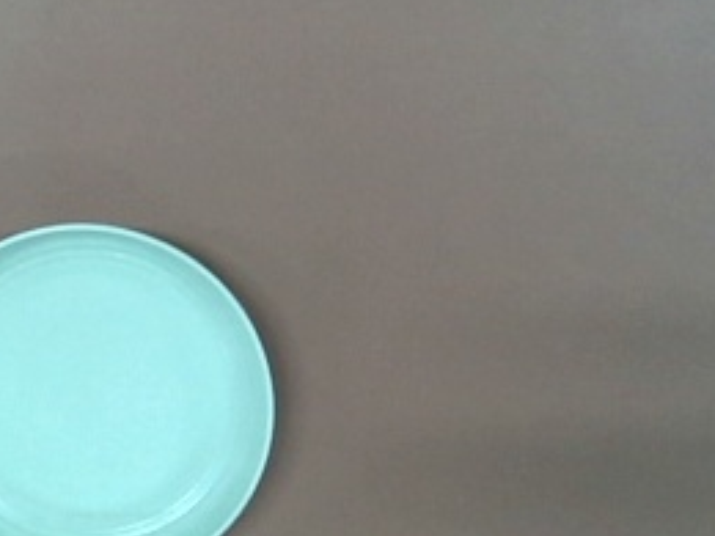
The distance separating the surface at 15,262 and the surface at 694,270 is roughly 362 mm.
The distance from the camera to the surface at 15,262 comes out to 544 mm.
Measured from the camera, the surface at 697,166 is 586 mm away.
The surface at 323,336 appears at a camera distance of 579 mm.
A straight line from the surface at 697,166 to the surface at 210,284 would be 264 mm long.
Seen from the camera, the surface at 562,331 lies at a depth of 593 mm.
